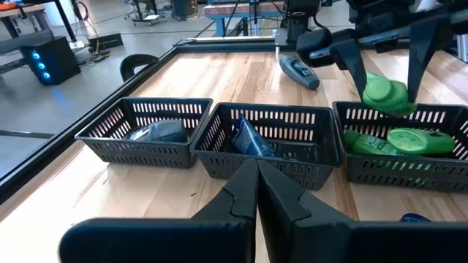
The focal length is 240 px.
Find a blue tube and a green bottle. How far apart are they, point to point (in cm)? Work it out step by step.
Blue tube: at (251, 145), depth ≈ 30.2 cm
Green bottle: at (385, 91), depth ≈ 23.7 cm
Gap in the image plane ≈ 14.4 cm
Depth gap = 30.2 - 23.7 = 6.5 cm
Total distance = √(gap in the image plane² + depth gap²) = √(14.4² + 6.5²) = 15.8 cm
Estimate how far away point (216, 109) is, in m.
0.34
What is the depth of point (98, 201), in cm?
28.1
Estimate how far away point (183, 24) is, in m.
5.56
